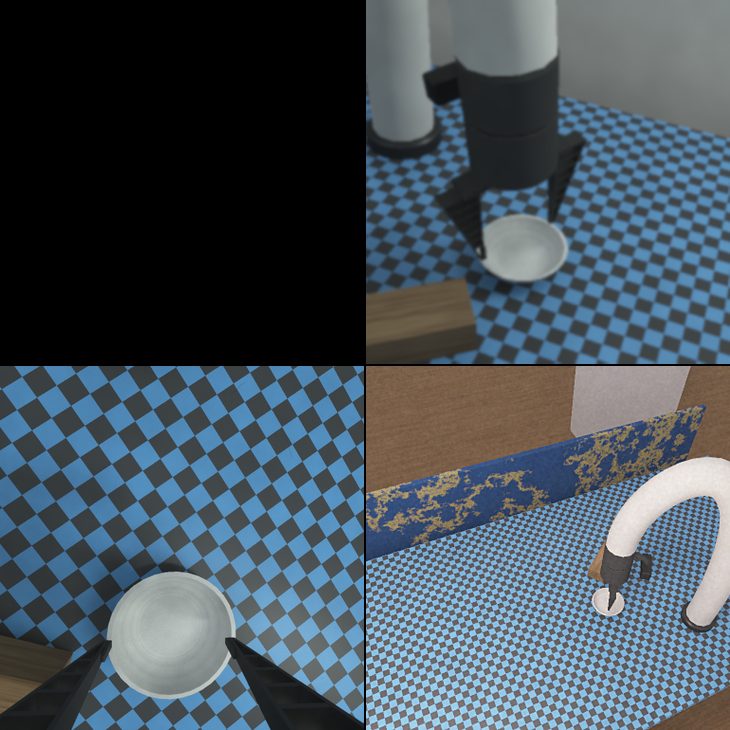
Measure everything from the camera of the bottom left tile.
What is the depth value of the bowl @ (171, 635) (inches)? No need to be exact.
approx. 6 inches
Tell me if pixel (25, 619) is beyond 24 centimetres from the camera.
no
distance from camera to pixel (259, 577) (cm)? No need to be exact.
approx. 18 centimetres
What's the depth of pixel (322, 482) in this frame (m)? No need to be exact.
approx. 0.18 metres
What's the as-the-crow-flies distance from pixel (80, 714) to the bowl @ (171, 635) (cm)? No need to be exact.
approx. 9 centimetres
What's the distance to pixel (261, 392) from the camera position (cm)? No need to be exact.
approx. 17 centimetres
